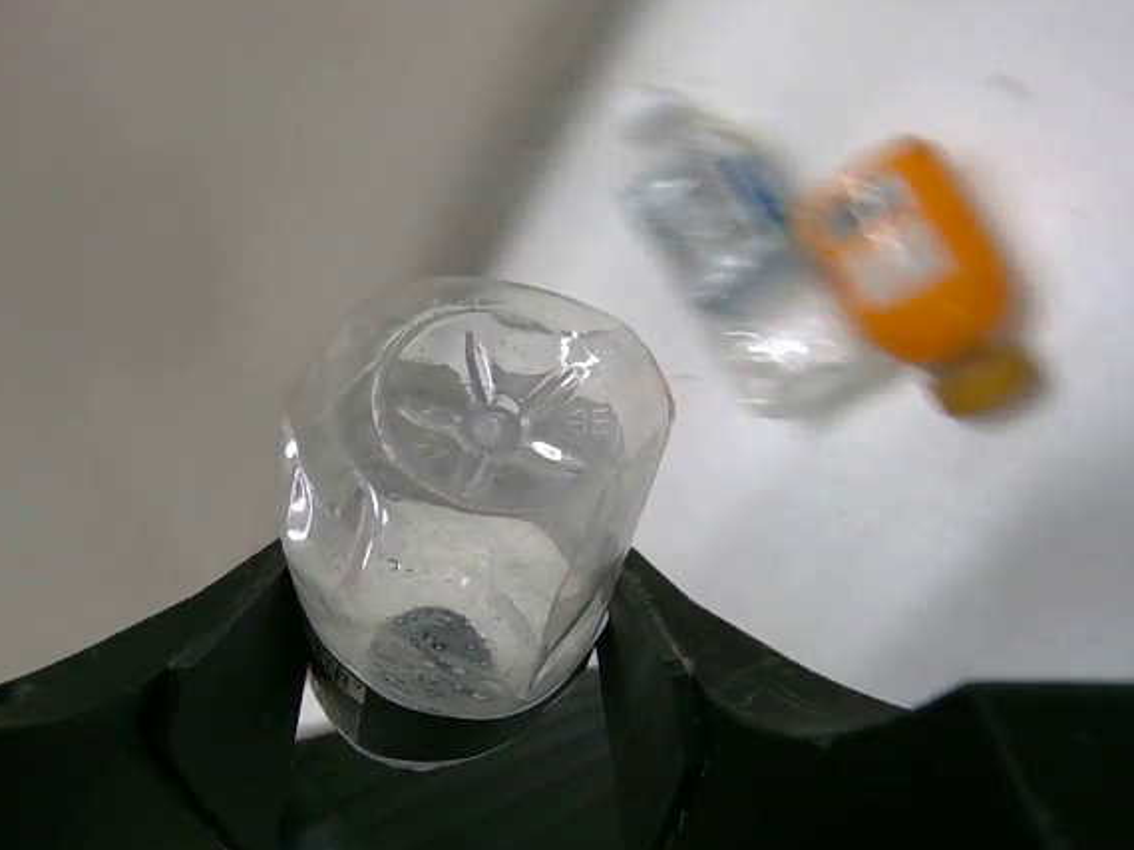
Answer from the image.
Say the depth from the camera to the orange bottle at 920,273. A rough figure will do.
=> Approx. 34 cm.
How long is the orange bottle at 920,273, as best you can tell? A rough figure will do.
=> Approx. 13 cm.
